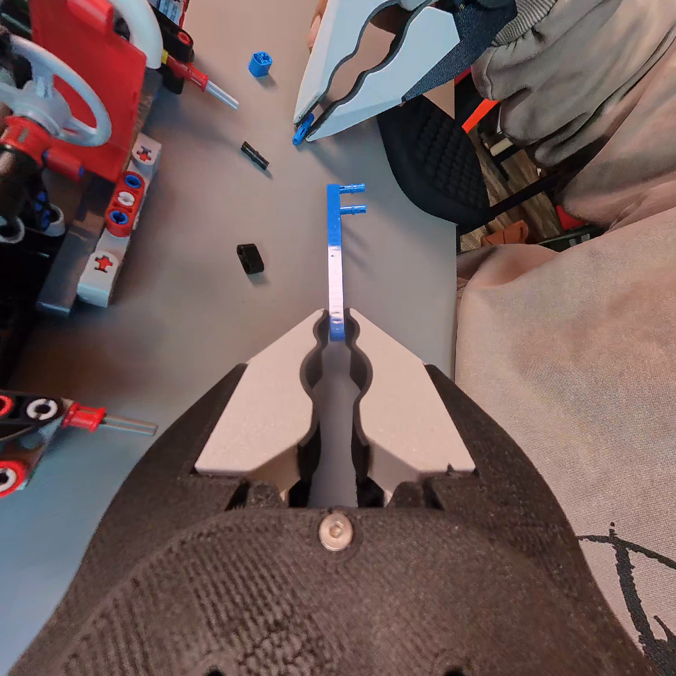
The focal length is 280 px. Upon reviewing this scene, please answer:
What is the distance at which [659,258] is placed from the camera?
0.207 meters

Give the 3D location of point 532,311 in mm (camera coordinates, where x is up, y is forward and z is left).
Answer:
(22, 235, -161)

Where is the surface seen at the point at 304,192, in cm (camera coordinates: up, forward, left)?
(9.4, 18.3, 2.1)

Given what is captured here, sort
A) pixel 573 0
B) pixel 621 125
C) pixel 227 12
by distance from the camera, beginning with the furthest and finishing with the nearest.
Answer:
pixel 621 125 > pixel 573 0 > pixel 227 12

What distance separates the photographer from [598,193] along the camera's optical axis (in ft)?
0.983

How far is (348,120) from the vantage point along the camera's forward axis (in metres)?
0.182

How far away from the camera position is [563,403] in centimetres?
20.3

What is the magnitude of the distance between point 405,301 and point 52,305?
0.199 meters

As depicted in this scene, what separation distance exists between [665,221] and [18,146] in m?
0.356

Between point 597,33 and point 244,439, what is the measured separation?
0.400 m

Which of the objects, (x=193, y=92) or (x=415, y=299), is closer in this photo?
(x=193, y=92)

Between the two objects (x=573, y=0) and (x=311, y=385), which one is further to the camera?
(x=573, y=0)

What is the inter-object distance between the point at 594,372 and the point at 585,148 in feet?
0.858

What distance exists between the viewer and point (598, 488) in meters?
0.182

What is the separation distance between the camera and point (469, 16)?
158 mm

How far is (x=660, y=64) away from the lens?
0.252 metres

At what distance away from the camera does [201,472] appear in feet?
0.209
